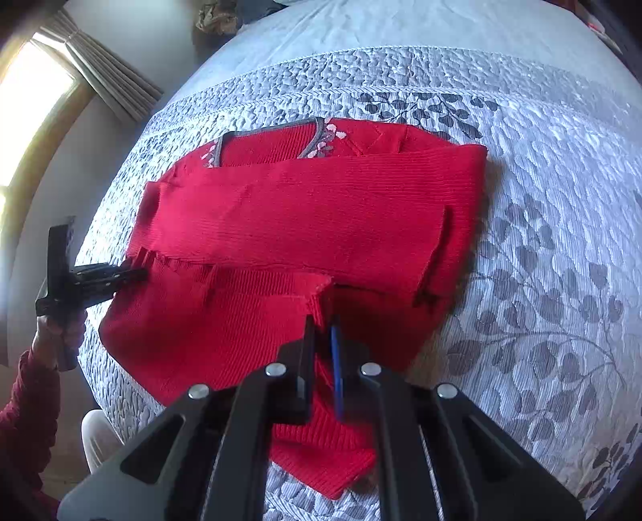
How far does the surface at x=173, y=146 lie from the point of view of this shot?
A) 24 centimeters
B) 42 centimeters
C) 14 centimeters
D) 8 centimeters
B

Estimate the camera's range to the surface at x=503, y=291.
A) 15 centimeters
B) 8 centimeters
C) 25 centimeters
A

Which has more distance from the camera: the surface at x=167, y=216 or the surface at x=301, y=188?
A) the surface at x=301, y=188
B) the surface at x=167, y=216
B

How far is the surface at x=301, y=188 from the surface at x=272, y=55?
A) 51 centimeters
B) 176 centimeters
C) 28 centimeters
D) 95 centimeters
A

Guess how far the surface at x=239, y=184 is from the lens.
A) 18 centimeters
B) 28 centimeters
B

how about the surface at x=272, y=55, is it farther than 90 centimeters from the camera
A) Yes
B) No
B

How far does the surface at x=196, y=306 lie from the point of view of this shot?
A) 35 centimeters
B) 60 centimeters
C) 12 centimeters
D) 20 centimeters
D

